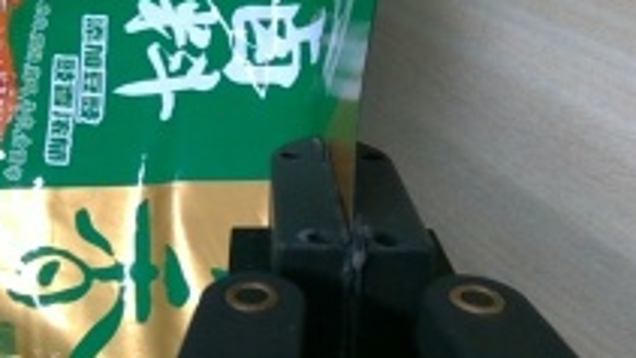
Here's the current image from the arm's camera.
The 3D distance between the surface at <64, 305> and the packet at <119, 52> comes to 2.3 inches.
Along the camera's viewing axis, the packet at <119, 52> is 5.8 inches out.
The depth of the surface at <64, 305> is 5.5 inches.
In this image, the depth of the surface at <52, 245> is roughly 5.6 inches.
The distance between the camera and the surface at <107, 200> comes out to 5.6 inches.
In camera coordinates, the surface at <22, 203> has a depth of 5.7 inches.
